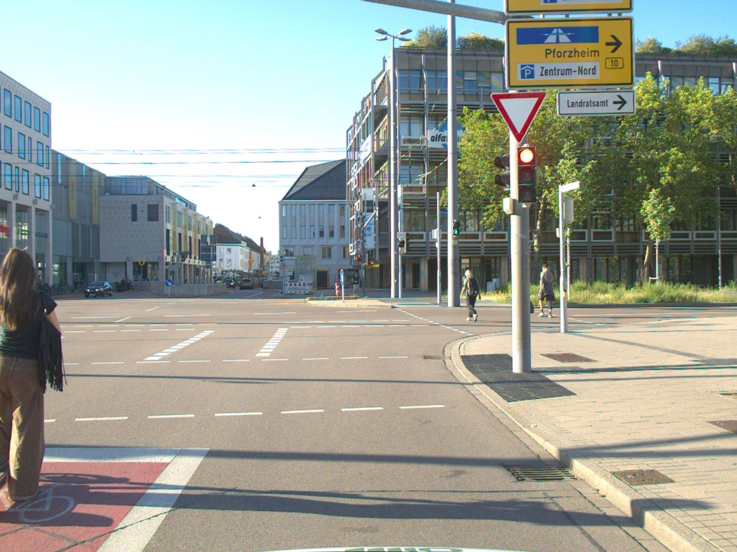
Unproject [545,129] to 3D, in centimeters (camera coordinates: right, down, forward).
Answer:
(1350, -1065, 5669)

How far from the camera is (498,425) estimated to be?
755 centimetres

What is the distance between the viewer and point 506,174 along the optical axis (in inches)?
2271

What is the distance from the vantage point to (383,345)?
15332mm

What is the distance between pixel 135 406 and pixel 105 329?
1221 centimetres

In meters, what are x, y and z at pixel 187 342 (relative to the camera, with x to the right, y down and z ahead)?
(-3.91, 1.37, 16.11)

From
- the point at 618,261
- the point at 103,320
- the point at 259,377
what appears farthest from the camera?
the point at 618,261

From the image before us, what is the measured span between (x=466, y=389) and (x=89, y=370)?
574 cm

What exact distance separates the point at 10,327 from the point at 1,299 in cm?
19

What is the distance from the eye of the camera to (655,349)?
45.4 ft

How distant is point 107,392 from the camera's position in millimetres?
9292

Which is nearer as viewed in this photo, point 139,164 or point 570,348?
point 570,348

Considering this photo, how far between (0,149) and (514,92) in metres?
72.9

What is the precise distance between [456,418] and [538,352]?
6.42 metres

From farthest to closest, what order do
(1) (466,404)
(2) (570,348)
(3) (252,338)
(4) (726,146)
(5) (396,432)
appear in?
1. (4) (726,146)
2. (3) (252,338)
3. (2) (570,348)
4. (1) (466,404)
5. (5) (396,432)

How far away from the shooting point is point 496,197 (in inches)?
2626

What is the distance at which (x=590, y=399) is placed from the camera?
28.1 ft

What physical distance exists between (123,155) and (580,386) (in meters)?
28.2

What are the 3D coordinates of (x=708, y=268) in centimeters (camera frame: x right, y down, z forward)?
(3391, -66, 7430)

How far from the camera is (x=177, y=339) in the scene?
1715 centimetres

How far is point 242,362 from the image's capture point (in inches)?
491

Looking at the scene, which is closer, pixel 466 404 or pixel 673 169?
pixel 466 404

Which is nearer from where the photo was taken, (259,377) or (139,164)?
(259,377)
